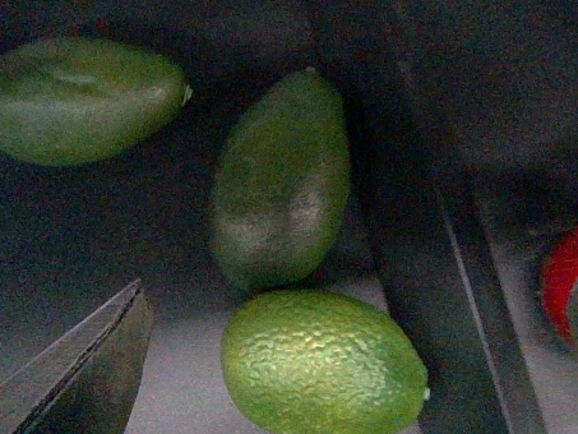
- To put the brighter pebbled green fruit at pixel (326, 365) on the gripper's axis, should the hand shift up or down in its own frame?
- down
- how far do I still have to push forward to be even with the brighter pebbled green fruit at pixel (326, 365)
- 4.5 centimetres
